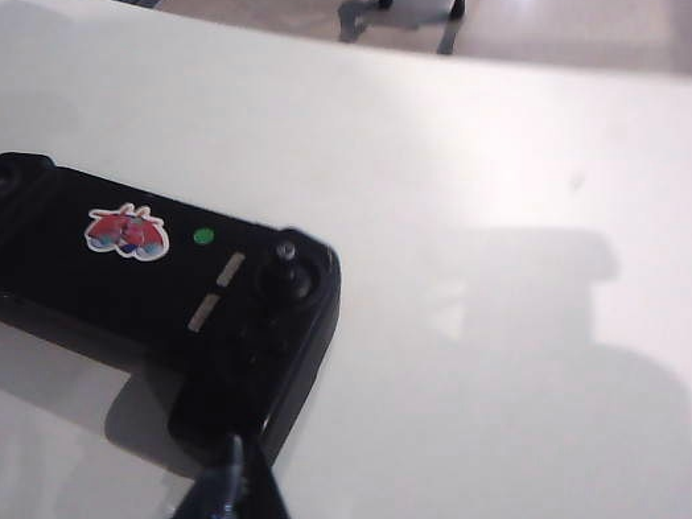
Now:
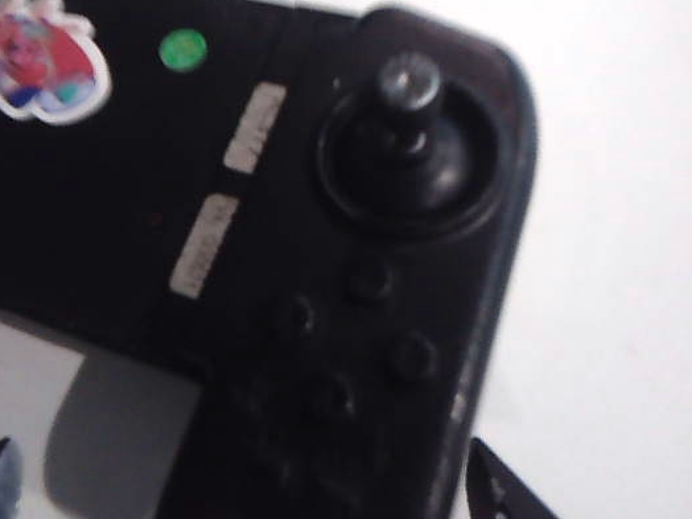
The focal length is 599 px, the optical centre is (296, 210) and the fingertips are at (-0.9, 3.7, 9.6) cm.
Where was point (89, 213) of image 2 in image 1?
[155, 296]
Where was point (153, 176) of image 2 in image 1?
[184, 284]
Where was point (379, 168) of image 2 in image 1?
[277, 282]
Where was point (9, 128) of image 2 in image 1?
[121, 261]
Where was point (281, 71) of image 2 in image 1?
[244, 248]
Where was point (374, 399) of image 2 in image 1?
[263, 357]
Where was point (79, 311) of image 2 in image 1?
[148, 333]
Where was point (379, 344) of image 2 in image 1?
[268, 340]
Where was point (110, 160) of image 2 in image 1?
[166, 277]
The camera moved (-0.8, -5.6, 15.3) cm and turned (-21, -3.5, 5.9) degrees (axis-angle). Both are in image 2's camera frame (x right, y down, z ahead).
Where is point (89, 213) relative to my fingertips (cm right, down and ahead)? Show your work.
Match in image 1: (155, 296)
Lens distortion: small
Without the rotation = (155, 296) rotated by (21, 3.5, -5.9) degrees = (190, 87)
Parallax in y = 87 - 213 = -126 px
Pixels from centre = 87 - 210 = -123 px
Depth = (focal length * move down - pixels from centre * move ahead) / parallax = (599 * (-5.6) - (-123) * 15.3) / (-126) = (-3354.4 - (-1881.9)) / (-126) = -1472.5 / (-126) = 11.7 cm
Right of the camera = (x - centre x) * depth / focal length = (89 - 296) * 11.7 / 599 = -4.0 cm
Down from the camera = (y - centre y) * depth / focal length = (213 - 210) * 11.7 / 599 = 0.1 cm
From the fingertips = (right, down, depth) - fingertips = (-4.0, 0.1, 11.7) - (-0.9, 3.7, 9.6) = (-3.1, -3.6, 2.1) cm
Is that point where the fingertips would close? no
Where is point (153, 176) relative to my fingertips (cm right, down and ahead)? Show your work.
Match in image 1: (184, 284)
Lens distortion: small
Without the rotation = (184, 284) rotated by (21, 3.5, -5.9) degrees = (217, 71)
Parallax in y = 71 - 176 = -105 px
Pixels from centre = 71 - 210 = -139 px
Depth = (focal length * move down - pixels from centre * move ahead) / parallax = (599 * (-5.6) - (-139) * 15.3) / (-105) = (-3354.4 - (-2126.7)) / (-105) = -1227.7 / (-105) = 11.7 cm
Right of the camera = (x - centre x) * depth / focal length = (153 - 296) * 11.7 / 599 = -2.8 cm
Down from the camera = (y - centre y) * depth / focal length = (176 - 210) * 11.7 / 599 = -0.7 cm
From the fingertips = (right, down, depth) - fingertips = (-2.8, -0.7, 11.7) - (-0.9, 3.7, 9.6) = (-1.9, -4.4, 2.1) cm
Is that point where the fingertips would close? no
